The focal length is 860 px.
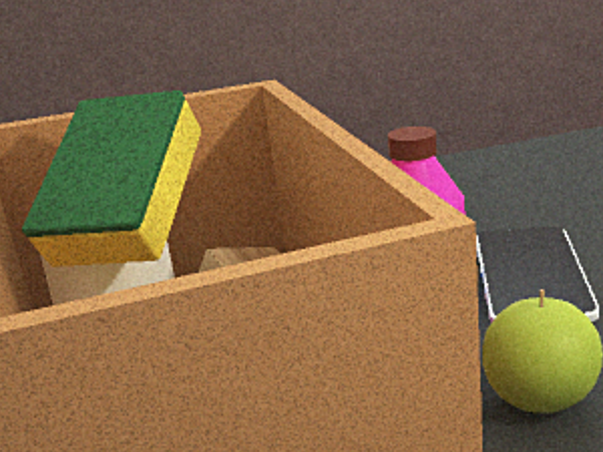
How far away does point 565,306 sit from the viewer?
1.565 ft

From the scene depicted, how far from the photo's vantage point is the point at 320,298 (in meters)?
0.32

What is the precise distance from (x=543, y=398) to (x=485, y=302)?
6.58 inches

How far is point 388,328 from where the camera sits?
0.34 metres

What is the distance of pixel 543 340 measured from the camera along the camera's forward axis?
0.46m

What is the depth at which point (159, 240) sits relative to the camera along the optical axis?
1.502 feet

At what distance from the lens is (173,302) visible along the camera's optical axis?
0.30m

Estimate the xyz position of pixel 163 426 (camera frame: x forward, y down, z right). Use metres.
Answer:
(0.321, 0.075, -0.051)

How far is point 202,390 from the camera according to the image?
32.0 centimetres

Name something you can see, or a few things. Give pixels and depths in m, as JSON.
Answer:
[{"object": "phone", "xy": [531, 270], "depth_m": 0.645}, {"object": "sponge", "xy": [115, 181], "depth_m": 0.461}]

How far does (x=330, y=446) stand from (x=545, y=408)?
17.6 cm

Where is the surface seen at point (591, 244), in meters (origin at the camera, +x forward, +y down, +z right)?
(0.695, 0.014, 0.241)

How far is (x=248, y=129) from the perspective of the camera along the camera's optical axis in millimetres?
595

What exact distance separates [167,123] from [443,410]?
8.88 inches
